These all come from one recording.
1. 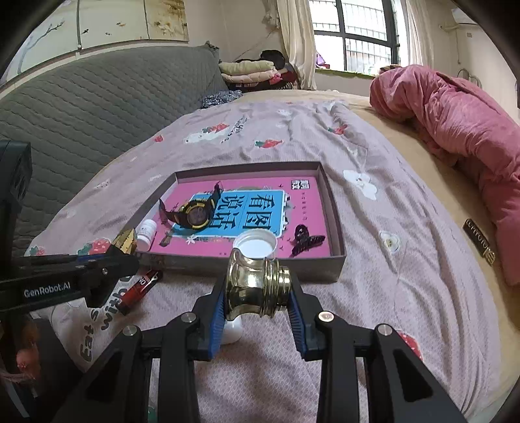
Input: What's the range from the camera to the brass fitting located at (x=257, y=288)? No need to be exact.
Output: 10 centimeters from the camera.
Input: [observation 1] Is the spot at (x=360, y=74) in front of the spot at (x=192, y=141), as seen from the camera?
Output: Nope.
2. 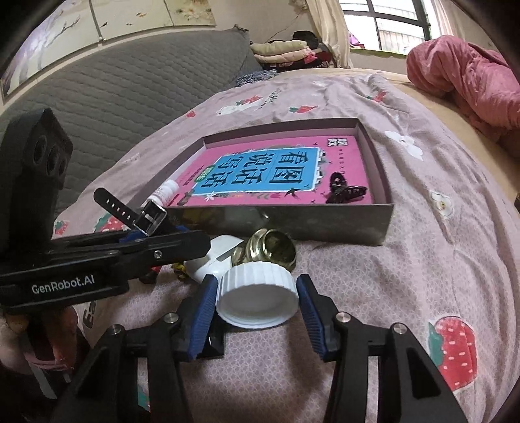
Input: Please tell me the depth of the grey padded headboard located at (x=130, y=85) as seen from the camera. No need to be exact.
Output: Approximately 56 centimeters.
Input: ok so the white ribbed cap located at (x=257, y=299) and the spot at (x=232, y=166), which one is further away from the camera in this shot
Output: The spot at (x=232, y=166) sits farther back.
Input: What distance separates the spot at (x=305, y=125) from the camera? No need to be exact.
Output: About 30 centimeters.
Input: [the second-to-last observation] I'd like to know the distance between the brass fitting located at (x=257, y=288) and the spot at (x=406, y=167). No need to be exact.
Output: It comes to 50 centimeters.
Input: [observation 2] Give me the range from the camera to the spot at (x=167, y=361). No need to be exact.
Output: It's about 5 centimeters away.
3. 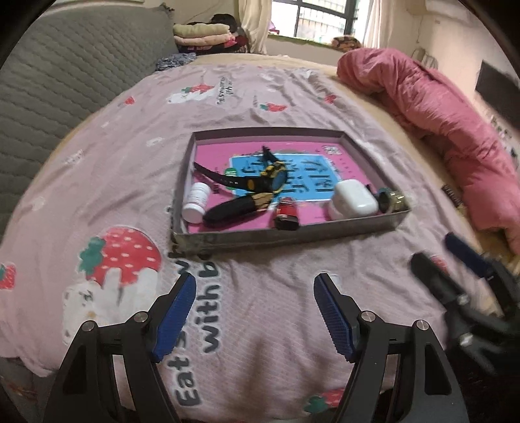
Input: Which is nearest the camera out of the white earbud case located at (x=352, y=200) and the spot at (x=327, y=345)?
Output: Should be the spot at (x=327, y=345).
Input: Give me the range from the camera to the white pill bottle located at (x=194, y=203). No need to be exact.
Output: About 22 centimeters.
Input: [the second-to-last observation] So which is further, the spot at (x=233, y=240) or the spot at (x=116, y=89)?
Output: I think the spot at (x=116, y=89).
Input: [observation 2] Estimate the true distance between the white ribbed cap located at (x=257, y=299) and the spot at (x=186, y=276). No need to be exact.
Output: Best guess: 10 centimeters.
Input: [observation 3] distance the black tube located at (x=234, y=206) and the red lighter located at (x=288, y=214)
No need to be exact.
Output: I get 6 centimeters.
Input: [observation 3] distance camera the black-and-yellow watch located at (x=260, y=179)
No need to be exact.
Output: About 24 centimeters.
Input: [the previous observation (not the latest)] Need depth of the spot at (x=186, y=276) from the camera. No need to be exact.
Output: The depth is 18 centimeters.
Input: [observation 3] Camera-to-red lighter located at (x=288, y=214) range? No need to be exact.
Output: Depth: 19 centimeters.
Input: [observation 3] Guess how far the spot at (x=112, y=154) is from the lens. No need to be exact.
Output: I'd say 31 centimeters.
